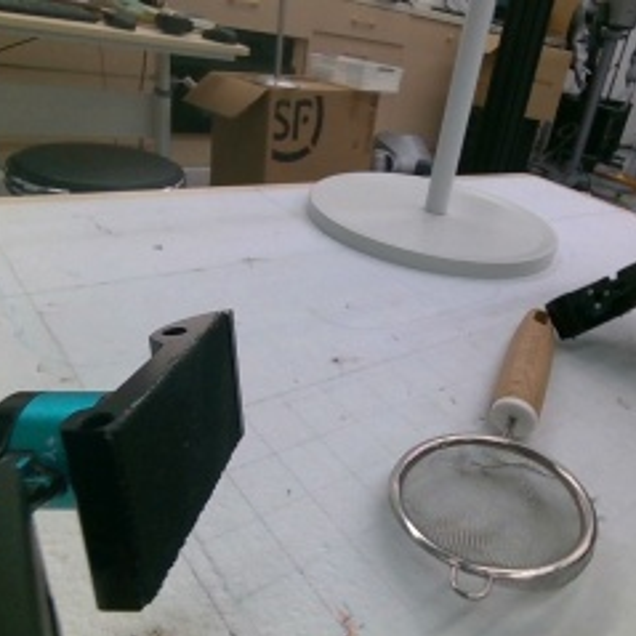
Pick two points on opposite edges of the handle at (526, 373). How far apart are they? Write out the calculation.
Actual size ≈ 2.2 cm
Edges: (504, 367), (548, 379)
Size in pixels = sqrt((548 - 504)^2 + (379 - 367)^2) = 46 px
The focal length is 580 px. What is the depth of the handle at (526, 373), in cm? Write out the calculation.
Depth = focal length * actual size / size in pixels = 580 * 2.2 / 46 = 27.7 cm
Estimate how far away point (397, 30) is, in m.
2.923
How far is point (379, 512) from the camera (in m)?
0.203
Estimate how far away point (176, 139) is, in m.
2.556
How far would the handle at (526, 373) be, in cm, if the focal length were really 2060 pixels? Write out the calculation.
Depth = focal length * actual size / size in pixels = 2060 * 2.2 / 46 = 98.5 cm
